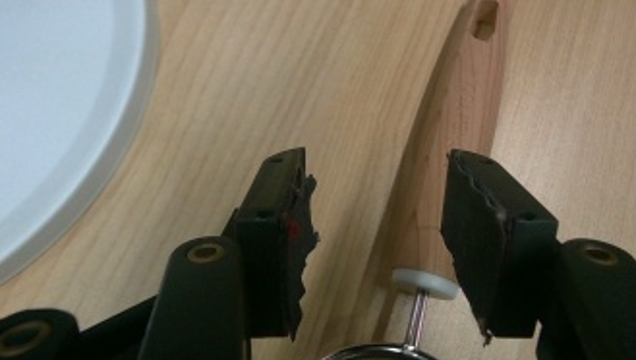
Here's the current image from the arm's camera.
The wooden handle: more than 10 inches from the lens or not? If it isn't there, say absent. No.
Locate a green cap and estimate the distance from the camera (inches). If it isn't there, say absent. absent
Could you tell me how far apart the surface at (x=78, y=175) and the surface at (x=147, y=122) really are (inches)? Approx. 1.2 inches.
